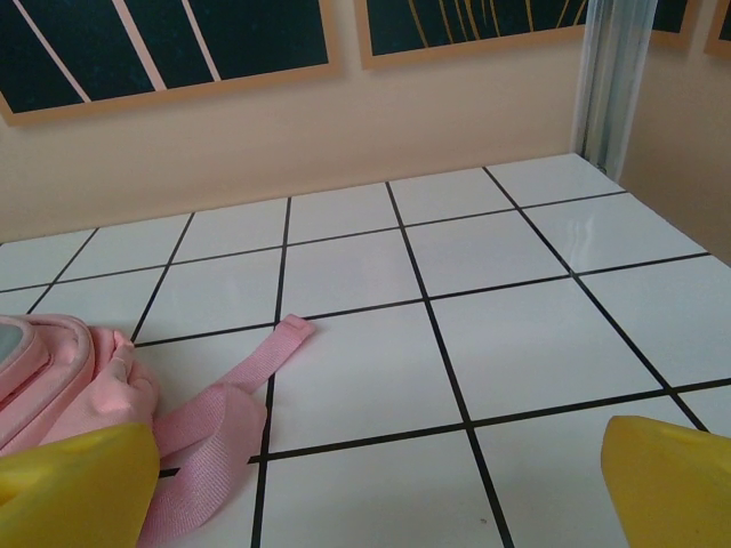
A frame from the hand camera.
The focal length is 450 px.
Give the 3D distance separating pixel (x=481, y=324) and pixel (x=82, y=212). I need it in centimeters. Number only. 44.5
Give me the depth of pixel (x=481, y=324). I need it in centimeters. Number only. 27.3
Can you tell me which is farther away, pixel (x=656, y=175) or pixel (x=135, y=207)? pixel (x=135, y=207)
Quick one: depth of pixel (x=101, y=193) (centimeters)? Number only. 47.7
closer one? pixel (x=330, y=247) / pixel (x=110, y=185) pixel (x=330, y=247)
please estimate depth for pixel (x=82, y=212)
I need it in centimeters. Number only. 48.6
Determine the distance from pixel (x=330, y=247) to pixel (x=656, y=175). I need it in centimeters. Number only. 30.9
